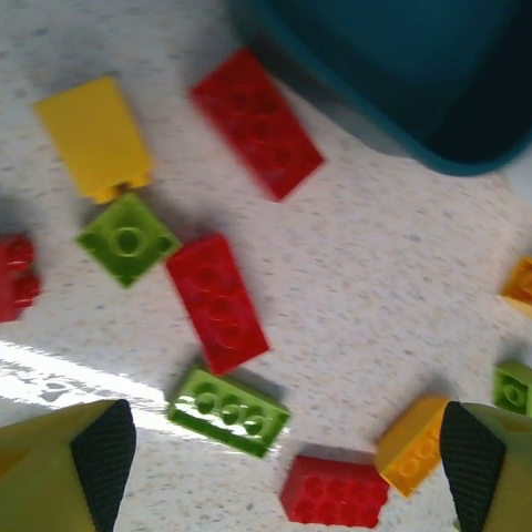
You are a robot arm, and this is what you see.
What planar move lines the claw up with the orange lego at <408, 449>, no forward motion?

Right 7.5 cm / down 14.9 cm.

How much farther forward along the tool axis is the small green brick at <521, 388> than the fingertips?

Roughly 15.5 cm.

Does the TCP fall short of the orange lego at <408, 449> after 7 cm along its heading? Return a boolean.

True

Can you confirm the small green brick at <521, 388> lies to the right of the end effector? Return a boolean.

True

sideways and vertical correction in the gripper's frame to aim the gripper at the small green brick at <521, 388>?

Right 15.8 cm / down 13.3 cm.

